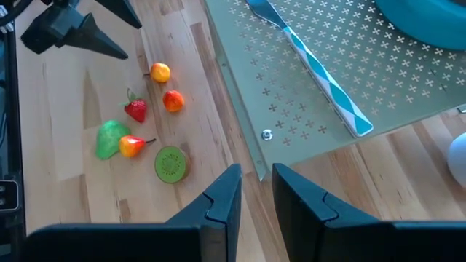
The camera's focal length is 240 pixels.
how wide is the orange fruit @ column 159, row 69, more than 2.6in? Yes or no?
no
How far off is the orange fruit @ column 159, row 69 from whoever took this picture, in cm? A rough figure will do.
37cm
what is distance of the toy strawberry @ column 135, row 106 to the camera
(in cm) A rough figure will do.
35cm
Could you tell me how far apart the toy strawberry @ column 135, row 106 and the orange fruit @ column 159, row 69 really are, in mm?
69mm
